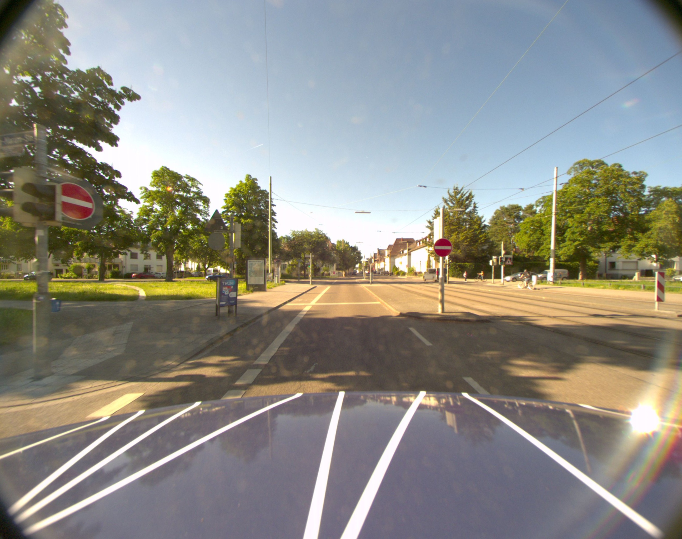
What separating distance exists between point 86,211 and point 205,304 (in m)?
7.35

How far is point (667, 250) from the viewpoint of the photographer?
24267 millimetres

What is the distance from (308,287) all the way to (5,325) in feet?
57.5

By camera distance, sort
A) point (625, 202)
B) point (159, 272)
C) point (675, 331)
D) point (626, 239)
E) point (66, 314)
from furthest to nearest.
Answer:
point (159, 272)
point (625, 202)
point (626, 239)
point (66, 314)
point (675, 331)

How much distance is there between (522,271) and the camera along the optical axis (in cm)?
4185

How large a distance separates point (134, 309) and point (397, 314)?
1001cm

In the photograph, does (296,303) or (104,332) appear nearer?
(104,332)

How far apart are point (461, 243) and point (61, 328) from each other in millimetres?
47795

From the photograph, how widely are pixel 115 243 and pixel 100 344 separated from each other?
1557 inches

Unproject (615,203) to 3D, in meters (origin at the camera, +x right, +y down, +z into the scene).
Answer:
(29.64, -7.50, 25.99)

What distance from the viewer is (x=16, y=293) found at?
1437cm

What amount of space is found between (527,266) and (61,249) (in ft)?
241

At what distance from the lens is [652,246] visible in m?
20.4

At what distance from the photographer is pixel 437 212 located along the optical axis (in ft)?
154

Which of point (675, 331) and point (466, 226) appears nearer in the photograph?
point (675, 331)

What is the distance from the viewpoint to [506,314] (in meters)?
8.68

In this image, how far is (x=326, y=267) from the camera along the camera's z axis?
201 ft

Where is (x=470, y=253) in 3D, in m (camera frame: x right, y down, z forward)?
(22.92, -3.30, 42.67)

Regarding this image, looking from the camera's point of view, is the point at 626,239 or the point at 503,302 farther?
the point at 626,239

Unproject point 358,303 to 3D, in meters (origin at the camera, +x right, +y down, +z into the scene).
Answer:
(0.81, 1.57, 12.08)

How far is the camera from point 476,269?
42.5m

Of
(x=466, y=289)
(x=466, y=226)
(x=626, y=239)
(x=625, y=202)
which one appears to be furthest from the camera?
(x=466, y=226)

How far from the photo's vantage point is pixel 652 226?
21219mm
